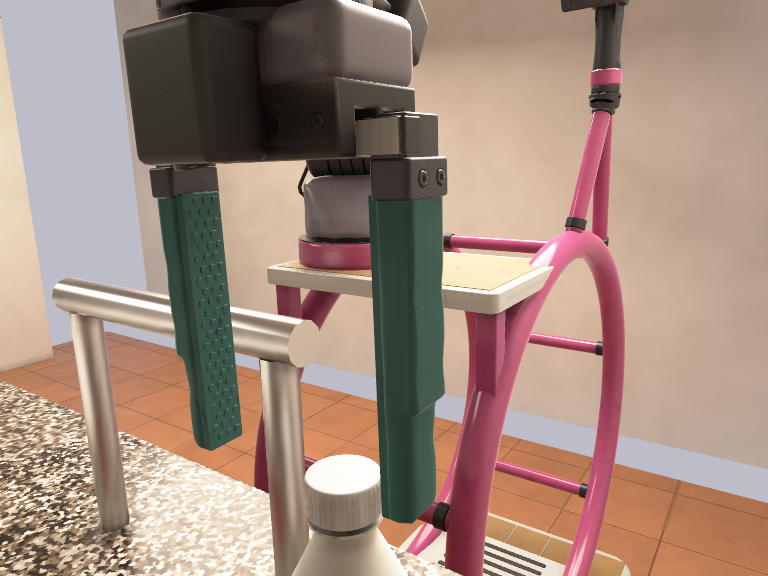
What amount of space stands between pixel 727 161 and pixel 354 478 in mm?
2224

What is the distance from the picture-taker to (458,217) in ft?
8.71

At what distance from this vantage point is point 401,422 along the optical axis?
167 millimetres

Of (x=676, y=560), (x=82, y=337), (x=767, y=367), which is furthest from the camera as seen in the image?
(x=767, y=367)

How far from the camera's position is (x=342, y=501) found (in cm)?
22.0

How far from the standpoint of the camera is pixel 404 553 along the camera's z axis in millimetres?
426

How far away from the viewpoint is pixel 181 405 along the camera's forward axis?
2830mm

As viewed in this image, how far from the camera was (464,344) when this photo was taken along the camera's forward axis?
9.080ft

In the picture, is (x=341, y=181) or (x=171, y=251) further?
(x=341, y=181)

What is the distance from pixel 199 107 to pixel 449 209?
2.58 metres

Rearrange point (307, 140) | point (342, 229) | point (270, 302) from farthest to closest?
point (270, 302), point (342, 229), point (307, 140)

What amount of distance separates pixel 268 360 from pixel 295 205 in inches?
117.08

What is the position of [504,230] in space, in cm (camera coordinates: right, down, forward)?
(53.1, -25.4, 254.0)

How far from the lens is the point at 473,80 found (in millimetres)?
2487

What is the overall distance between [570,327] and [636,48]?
43.66 inches

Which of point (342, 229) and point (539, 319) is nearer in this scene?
point (342, 229)

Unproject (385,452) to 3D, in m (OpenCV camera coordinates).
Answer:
(0.000, 0.050, 0.173)

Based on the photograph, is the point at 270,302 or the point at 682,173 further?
the point at 270,302

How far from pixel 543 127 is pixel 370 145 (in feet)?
7.82

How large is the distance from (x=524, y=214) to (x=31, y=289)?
2.90 metres

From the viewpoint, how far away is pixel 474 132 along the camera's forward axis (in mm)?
2530

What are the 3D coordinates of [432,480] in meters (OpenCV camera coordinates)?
(0.015, 0.060, 0.181)

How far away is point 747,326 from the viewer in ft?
6.83
